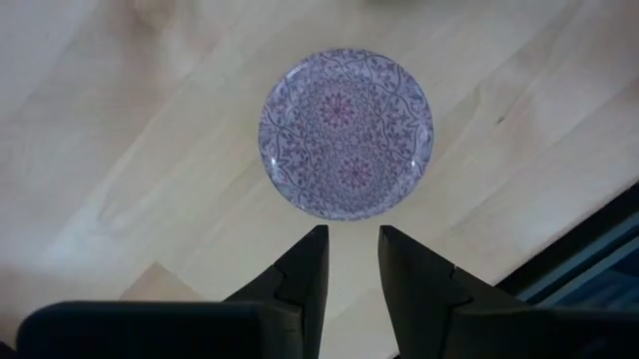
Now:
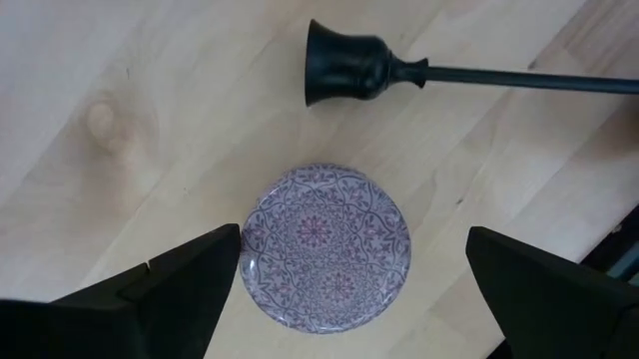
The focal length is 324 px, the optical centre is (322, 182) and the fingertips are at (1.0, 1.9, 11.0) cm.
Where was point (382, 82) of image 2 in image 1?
out of view
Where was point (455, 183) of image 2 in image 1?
[499, 100]
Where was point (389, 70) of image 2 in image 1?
out of view
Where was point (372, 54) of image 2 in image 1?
out of view
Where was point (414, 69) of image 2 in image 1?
out of view
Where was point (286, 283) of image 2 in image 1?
[304, 162]
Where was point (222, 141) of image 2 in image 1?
[264, 27]
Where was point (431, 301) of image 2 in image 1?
[453, 220]
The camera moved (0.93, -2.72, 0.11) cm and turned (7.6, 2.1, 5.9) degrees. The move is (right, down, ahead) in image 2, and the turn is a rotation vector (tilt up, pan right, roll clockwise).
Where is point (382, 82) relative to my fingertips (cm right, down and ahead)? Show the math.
In image 1: out of view, so can't triangulate
Estimated depth ~ 12.3 cm
Right of the camera = (x - centre x) * depth / focal length = (382 - 322) * 12.3 / 324 = 2.3 cm
Down from the camera = (y - centre y) * depth / focal length = (82 - 182) * 12.3 / 324 = -3.8 cm
Offset = (right, down, depth) - fingertips = (2.3, -3.8, 12.3) - (1.0, 1.9, 11.0) = (1.3, -5.7, 1.3) cm
Between the fingers? no
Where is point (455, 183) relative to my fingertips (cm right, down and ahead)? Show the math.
In image 1: (499, 100)
Lens distortion: small
With the camera's turn undone = (499, 100) rotated by (-7.6, -2.1, -5.9) degrees = (473, 129)
Parallax in y = 129 - 183 = -54 px
Pixels from centre = 129 - 182 = -53 px
Depth = (focal length * move down - pixels from centre * move ahead) / parallax = (324 * (-2.72) - (-53) * 0.11) / (-54) = (-881.28 - (-5.83)) / (-54) = -875.45 / (-54) = 16.2 cm
Right of the camera = (x - centre x) * depth / focal length = (455 - 322) * 16.2 / 324 = 6.6 cm
Down from the camera = (y - centre y) * depth / focal length = (183 - 182) * 16.2 / 324 = 0.0 cm
Offset = (right, down, depth) - fingertips = (6.6, 0.0, 16.2) - (1.0, 1.9, 11.0) = (5.6, -1.9, 5.2) cm
Between the fingers? no
